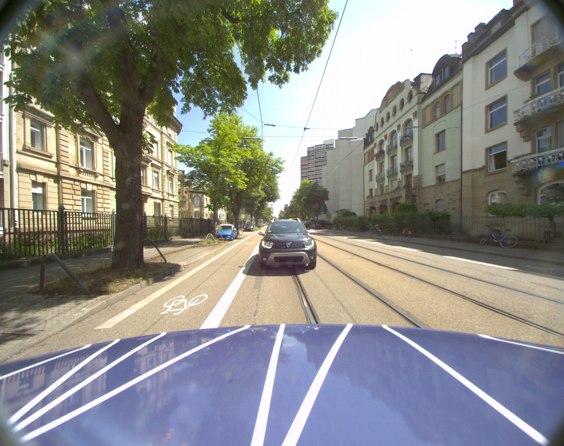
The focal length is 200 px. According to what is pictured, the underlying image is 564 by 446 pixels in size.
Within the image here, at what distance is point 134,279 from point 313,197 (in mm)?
48356

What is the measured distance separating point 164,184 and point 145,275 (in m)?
24.1

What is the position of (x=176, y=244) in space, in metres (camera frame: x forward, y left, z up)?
(14.33, 7.73, -1.42)

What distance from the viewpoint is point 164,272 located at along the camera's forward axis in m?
6.46

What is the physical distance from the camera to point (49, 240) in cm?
796

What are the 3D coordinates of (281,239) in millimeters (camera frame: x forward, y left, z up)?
(6226, 62, -451)

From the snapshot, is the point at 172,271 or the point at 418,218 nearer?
the point at 172,271

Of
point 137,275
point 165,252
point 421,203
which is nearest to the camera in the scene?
point 137,275

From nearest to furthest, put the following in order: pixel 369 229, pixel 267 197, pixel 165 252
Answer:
pixel 165 252, pixel 369 229, pixel 267 197

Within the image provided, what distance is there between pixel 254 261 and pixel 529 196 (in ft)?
61.7

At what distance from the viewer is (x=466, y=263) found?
24.7ft

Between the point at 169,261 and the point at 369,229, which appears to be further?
the point at 369,229

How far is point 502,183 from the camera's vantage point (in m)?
15.3

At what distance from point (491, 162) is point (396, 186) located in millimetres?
11478

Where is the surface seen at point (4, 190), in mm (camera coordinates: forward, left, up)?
(10586, 14866, 1874)

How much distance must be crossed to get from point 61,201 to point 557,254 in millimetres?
26769

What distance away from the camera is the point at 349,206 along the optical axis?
170 ft

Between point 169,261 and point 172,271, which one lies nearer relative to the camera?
point 172,271

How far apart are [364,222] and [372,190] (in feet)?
41.3

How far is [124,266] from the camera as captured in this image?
5418 millimetres

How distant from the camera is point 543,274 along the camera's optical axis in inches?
236

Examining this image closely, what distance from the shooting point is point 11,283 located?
533cm

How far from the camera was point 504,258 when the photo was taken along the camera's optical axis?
26.8 ft
